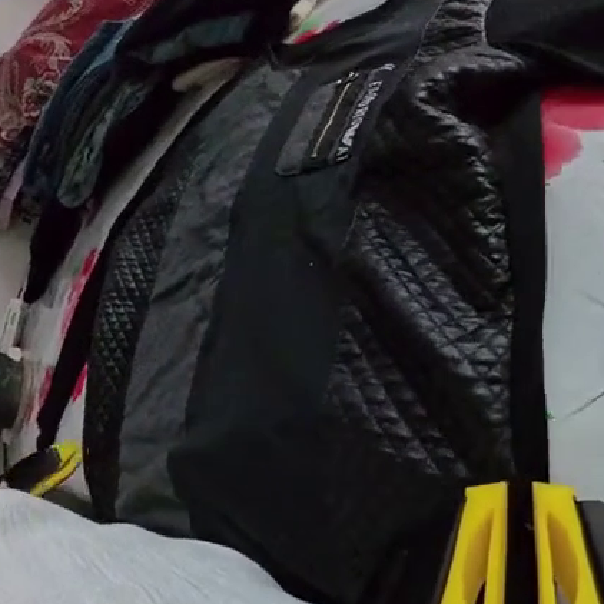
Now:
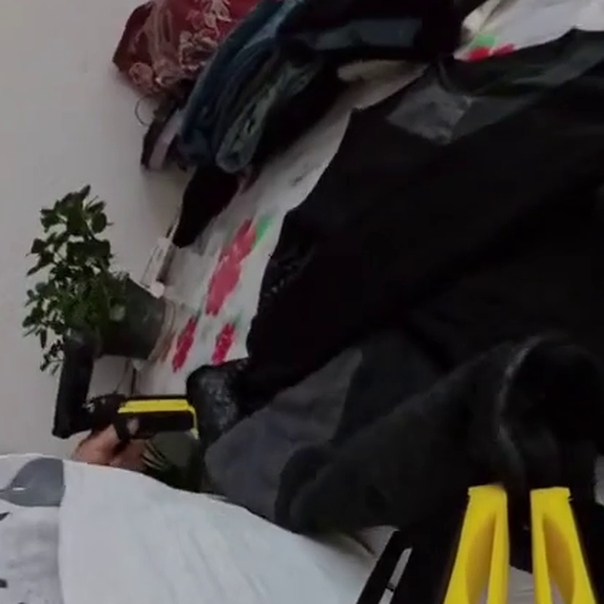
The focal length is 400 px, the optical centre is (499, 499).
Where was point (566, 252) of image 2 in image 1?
[396, 159]
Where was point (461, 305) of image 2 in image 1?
[300, 239]
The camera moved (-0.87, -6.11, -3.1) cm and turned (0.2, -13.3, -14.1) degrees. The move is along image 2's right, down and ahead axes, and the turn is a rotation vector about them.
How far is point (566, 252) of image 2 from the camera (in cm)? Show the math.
In image 1: (396, 159)
Lens distortion: too large to triangulate
Depth ≈ 23.8 cm
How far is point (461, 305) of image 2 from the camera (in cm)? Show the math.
In image 1: (300, 239)
Lens distortion: too large to triangulate
Depth ≈ 28.6 cm
